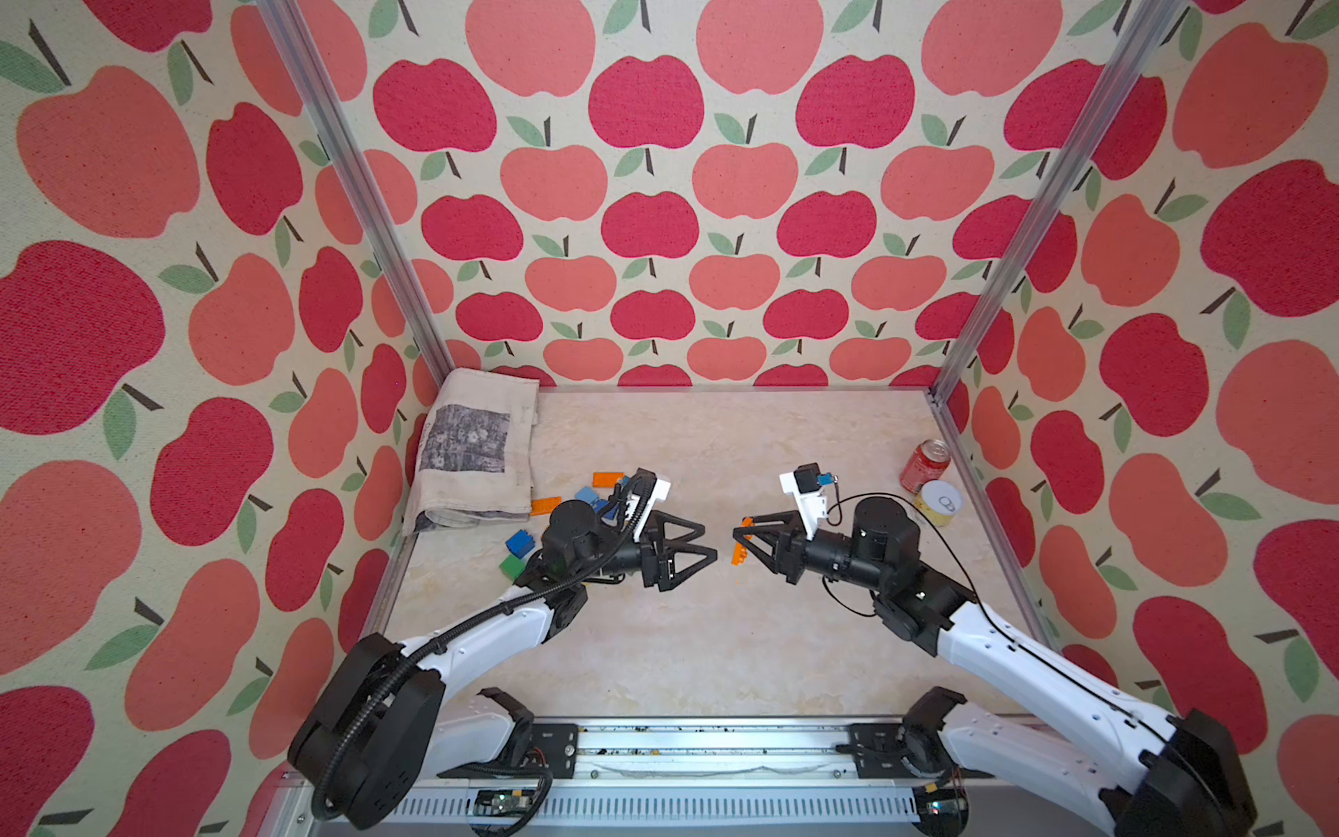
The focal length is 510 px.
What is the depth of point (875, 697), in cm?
80.6
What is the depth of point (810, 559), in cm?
65.2
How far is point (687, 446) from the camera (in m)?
1.139
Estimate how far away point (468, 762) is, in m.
0.742
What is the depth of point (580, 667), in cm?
83.6
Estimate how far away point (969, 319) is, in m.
1.112
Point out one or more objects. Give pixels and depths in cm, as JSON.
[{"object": "folded beige towel", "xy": [473, 465], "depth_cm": 102.1}, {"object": "dark blue lego brick", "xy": [519, 545], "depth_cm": 95.2}, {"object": "red soda can", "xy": [929, 462], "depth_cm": 97.1}]
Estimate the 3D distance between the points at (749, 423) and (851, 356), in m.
0.296
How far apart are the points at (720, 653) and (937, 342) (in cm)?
84.6
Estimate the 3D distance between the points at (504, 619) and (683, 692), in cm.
38.4
